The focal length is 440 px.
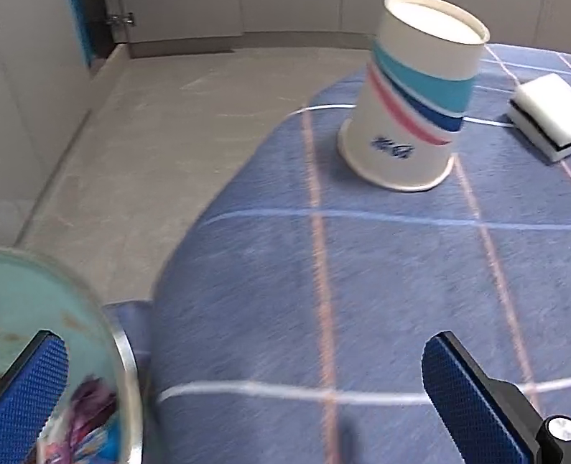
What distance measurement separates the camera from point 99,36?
1.51m

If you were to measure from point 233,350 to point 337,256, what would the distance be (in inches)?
2.55

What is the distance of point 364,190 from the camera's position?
225 mm

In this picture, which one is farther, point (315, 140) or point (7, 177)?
point (7, 177)

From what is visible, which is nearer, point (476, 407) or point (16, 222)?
point (476, 407)

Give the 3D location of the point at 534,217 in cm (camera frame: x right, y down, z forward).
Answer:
(14.2, -0.7, 22.4)

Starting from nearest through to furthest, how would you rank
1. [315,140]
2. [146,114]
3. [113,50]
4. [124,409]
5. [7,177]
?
[124,409] → [315,140] → [7,177] → [146,114] → [113,50]

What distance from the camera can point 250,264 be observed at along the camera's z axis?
0.19 metres

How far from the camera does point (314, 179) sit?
22.9cm

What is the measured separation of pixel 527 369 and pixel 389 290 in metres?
0.07

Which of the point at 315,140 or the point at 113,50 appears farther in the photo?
the point at 113,50

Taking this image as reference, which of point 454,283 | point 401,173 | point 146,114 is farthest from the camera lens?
point 146,114

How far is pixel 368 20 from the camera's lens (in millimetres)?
1528

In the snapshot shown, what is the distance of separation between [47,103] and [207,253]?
1.04m

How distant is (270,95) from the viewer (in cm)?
142.9

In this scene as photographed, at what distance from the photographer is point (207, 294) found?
0.596 feet

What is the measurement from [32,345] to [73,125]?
125.3 centimetres

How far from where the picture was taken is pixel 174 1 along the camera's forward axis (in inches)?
56.84

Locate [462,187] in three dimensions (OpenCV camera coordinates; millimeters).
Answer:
(100, -24, 236)

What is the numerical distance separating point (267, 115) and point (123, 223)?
1.892 feet

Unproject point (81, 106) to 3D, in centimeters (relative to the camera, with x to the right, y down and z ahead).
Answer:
(-61.1, -37.8, 120.1)

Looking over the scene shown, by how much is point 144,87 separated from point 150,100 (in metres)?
0.10

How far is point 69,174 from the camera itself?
1.15 meters
